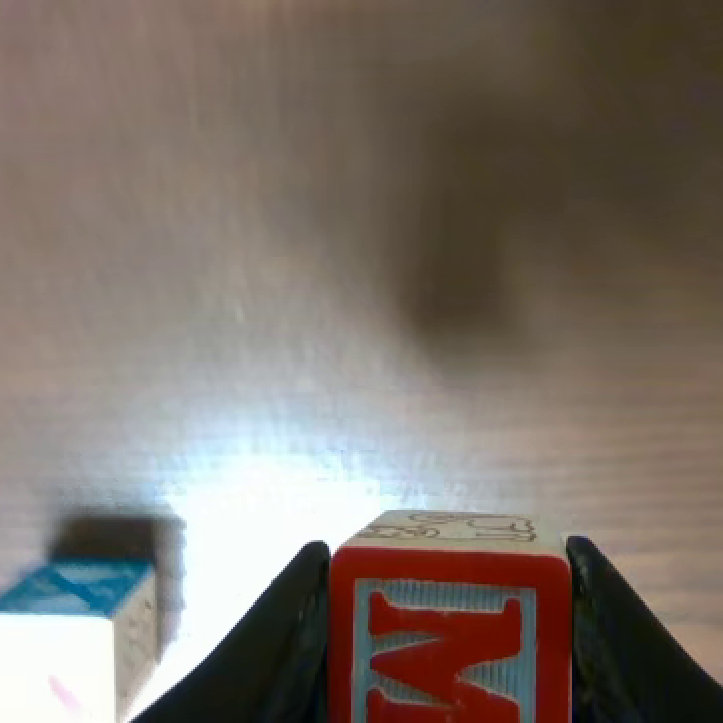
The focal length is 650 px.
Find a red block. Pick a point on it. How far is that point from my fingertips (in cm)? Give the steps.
Where the fingertips would meet: pixel (436, 597), depth ≈ 9.5 cm
Red block: pixel (450, 651), depth ≈ 7.5 cm
Forward = object depth − fingertip depth = 7.5 − 9.5 = -2.0 cm
Right of the fingertips ≈ 0.2 cm
Down from the fingertips ≈ -0.1 cm
Total distance = √(forward² + right² + down²) = √((-2.0)² + 0.2² + (-0.1)²) = 2.0 cm
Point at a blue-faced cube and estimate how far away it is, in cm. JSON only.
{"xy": [67, 629], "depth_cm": 14.8}
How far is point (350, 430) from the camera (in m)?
0.175
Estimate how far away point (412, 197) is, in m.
0.169
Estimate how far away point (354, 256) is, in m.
0.170
